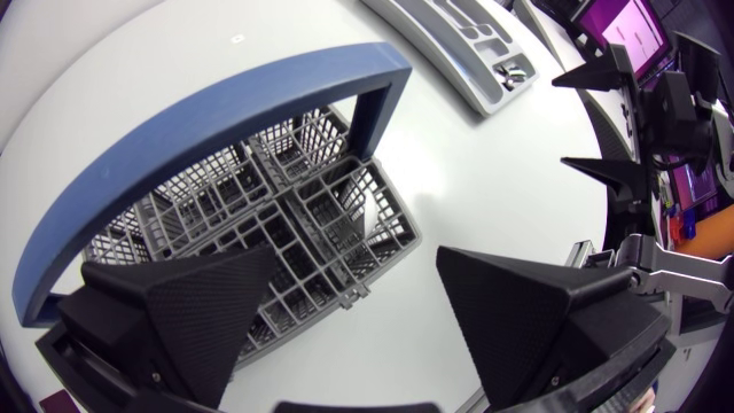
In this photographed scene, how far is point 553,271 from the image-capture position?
0.170 feet

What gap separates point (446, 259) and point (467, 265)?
0.054 ft

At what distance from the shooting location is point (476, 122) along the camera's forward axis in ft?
1.212

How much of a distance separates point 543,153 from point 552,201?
0.094 m

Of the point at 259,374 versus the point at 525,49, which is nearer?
the point at 259,374

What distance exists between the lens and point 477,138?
359mm

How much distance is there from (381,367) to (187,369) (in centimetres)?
25.3

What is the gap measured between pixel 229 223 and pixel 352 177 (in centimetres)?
7.9

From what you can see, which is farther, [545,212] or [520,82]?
[520,82]

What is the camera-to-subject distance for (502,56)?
15.75 inches

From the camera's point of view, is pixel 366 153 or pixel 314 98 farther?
pixel 366 153

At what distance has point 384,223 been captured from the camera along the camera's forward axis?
15.7cm

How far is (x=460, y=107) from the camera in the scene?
37.1 centimetres

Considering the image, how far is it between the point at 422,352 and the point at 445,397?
0.273ft

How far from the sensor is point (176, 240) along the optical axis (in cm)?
12.5

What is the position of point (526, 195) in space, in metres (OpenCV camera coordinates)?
(0.272, 0.014, 0.350)

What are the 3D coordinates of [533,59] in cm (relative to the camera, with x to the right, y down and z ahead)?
(48.0, -34.6, 51.9)

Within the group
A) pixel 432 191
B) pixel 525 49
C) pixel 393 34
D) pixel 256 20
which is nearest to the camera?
pixel 432 191

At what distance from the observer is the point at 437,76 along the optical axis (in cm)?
38.2

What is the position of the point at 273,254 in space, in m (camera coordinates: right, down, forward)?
(-0.035, 0.029, 0.104)

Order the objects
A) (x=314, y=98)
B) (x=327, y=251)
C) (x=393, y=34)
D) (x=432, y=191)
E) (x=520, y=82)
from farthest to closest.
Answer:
1. (x=520, y=82)
2. (x=393, y=34)
3. (x=432, y=191)
4. (x=327, y=251)
5. (x=314, y=98)

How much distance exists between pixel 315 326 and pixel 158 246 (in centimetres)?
17.3

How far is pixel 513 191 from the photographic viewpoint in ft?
1.131
